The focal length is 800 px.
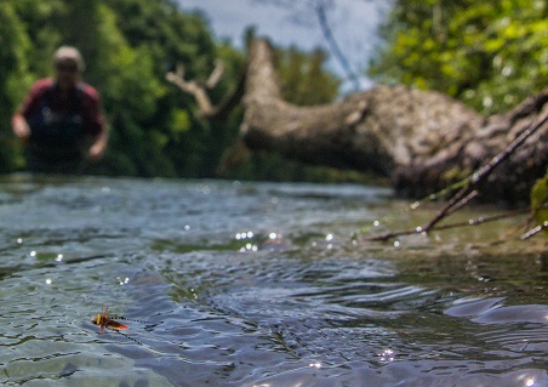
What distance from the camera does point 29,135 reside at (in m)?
11.1

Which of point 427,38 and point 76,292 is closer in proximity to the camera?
point 76,292

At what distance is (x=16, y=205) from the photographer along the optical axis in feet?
18.4

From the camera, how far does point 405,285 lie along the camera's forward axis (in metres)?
2.37

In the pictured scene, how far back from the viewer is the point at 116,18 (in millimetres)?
72594

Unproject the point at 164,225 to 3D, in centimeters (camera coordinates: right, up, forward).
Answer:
(-63, -18, 458)

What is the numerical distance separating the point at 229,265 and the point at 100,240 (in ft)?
2.99

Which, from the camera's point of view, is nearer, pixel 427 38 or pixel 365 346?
pixel 365 346

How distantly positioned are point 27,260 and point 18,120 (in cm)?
801

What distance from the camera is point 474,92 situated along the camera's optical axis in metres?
7.50

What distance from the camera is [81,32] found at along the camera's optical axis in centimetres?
5696

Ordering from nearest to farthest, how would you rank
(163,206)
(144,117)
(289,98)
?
(163,206) < (289,98) < (144,117)

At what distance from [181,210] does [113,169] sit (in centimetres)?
5283

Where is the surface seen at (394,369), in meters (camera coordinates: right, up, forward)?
(0.23, -0.33, 1.54)

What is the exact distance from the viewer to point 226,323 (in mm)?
1973

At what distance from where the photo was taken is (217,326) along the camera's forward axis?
76.3 inches

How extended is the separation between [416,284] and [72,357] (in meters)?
1.11

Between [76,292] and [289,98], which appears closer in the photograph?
[76,292]

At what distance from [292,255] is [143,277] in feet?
2.58

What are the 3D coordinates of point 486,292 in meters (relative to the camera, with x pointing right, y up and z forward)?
(0.55, -0.26, 2.13)

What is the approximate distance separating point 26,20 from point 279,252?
156 ft

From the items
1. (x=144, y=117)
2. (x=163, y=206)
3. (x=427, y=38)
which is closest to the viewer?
(x=163, y=206)

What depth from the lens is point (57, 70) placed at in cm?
1115
